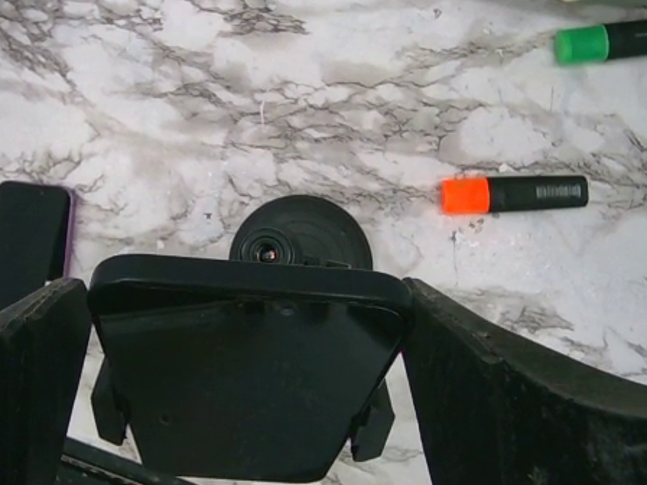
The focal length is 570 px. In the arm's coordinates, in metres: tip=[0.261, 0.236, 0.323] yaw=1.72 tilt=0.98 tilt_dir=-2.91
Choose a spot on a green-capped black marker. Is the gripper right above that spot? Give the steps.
Green-capped black marker: pixel (618, 41)
Where the gripper would land: (239, 293)
Offset right in the image: about 0.237 m
Offset up in the image: about 0.174 m
Image right, in the arm's axes = (cos(yaw), sin(yaw)) = (cos(1.72), sin(1.72)) = (-0.149, 0.989)
Image up, in the arm's axes = (-sin(yaw), cos(yaw)) = (-0.989, -0.149)
Move = offset right * image right + offset up * image up = 0.237 * (-0.149, 0.989) + 0.174 * (-0.989, -0.149) = (-0.207, 0.208) m
New position = tip + move = (0.261, 0.236) + (-0.207, 0.208) = (0.054, 0.444) m
Distance to move = sqrt((-0.207)^2 + 0.208^2) = 0.293 m
Lined up (within 0.02 m)? 0.293 >= 0.02, so no
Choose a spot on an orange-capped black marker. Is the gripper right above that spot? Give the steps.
Orange-capped black marker: pixel (470, 194)
Where the gripper would land: (239, 293)
Offset right in the image: about 0.126 m
Offset up in the image: about 0.064 m
Image right, in the arm's axes = (cos(yaw), sin(yaw)) = (cos(1.72), sin(1.72)) = (-0.149, 0.989)
Image up, in the arm's axes = (-sin(yaw), cos(yaw)) = (-0.989, -0.149)
Move = offset right * image right + offset up * image up = 0.126 * (-0.149, 0.989) + 0.064 * (-0.989, -0.149) = (-0.082, 0.115) m
New position = tip + move = (0.261, 0.236) + (-0.082, 0.115) = (0.179, 0.351) m
Distance to move = sqrt((-0.082)^2 + 0.115^2) = 0.141 m
Lined up (within 0.02 m)? 0.141 >= 0.02, so no
